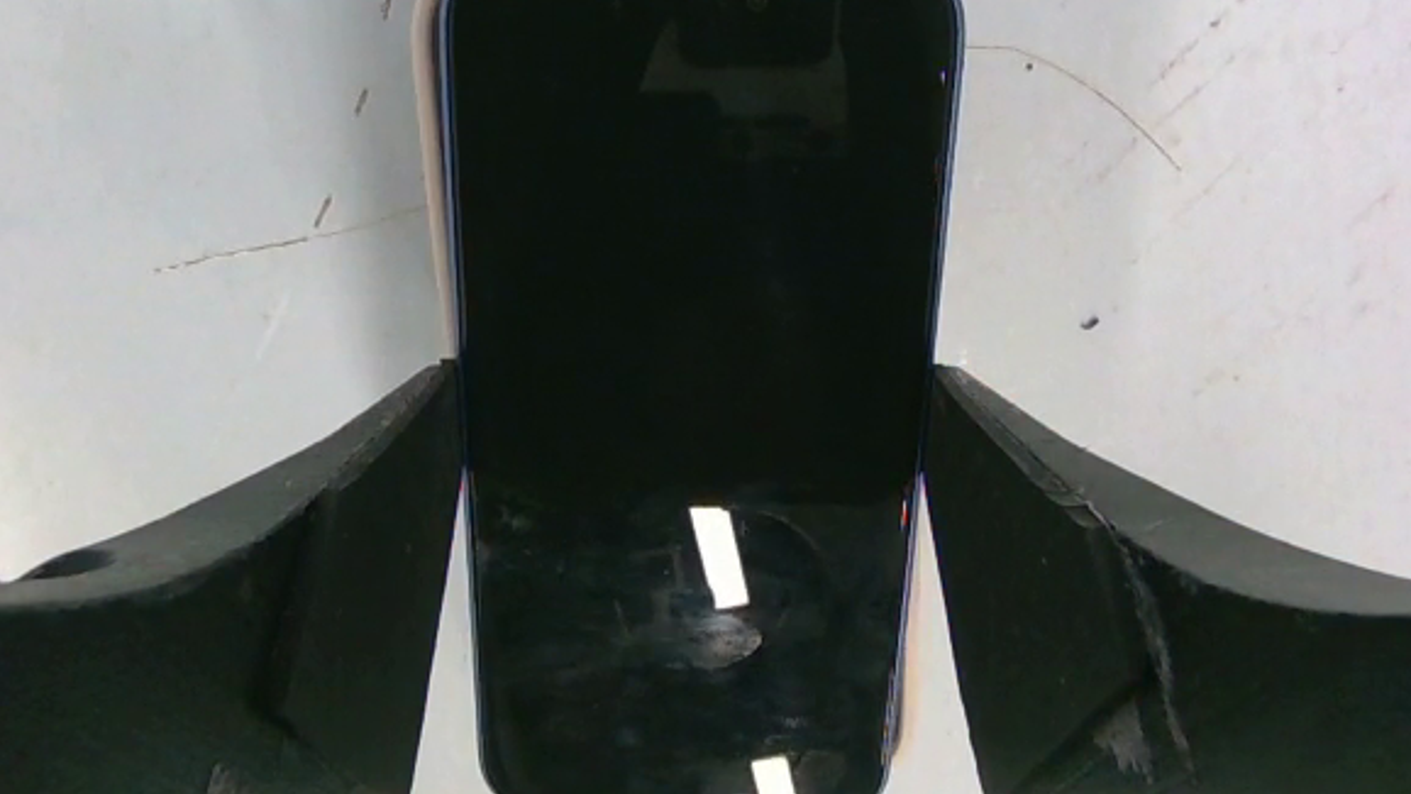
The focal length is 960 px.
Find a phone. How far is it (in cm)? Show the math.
Location: (689, 130)
Endpoints: (462, 375), (928, 375)
Span in the image = 928 - 462 = 466 px
Real span ≈ 7.1 cm
Distance from the camera = focal length × real span / span in the image = 960 × 7.1 / 466 = 14.6 cm
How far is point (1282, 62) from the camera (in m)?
0.155
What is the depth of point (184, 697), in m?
0.066
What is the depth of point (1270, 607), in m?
0.062
